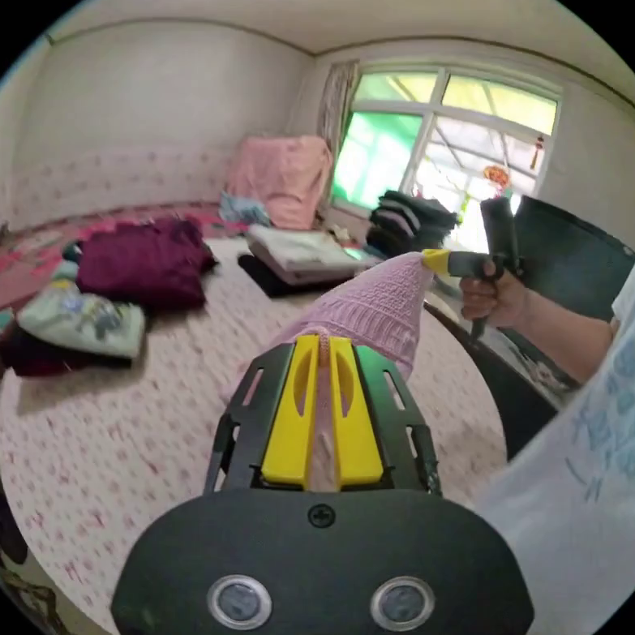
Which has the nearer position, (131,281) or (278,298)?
(131,281)

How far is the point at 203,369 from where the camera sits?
0.363 metres

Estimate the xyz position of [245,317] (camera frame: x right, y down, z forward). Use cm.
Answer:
(-16.9, -0.2, 52.0)

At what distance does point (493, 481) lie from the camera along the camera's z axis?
0.910ft

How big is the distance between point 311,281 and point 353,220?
1.373 metres

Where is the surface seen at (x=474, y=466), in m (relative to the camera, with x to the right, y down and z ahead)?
(0.296, 0.273, 0.304)

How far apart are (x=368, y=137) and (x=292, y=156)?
35.12 inches

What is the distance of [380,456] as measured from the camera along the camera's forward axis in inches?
2.43

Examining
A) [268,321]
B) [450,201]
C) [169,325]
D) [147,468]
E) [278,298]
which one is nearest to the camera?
[147,468]

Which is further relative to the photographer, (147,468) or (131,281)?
(131,281)

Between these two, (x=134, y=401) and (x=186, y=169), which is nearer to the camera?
(x=134, y=401)

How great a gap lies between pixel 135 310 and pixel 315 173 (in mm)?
1878

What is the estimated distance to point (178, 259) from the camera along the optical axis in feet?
1.483

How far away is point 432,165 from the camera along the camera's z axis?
137.45 inches

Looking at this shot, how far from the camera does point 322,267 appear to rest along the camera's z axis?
648 millimetres

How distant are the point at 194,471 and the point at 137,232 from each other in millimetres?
532

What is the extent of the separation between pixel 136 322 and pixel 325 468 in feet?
1.270

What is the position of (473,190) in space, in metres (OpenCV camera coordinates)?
(2.757, -2.366, 3.203)

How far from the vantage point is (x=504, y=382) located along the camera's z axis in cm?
60.1

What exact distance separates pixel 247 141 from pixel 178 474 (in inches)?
102.69

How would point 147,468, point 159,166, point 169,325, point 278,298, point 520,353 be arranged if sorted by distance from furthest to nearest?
point 159,166
point 520,353
point 278,298
point 169,325
point 147,468

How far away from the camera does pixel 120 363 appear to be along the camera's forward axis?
31.1cm

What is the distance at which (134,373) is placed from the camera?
12.13 inches
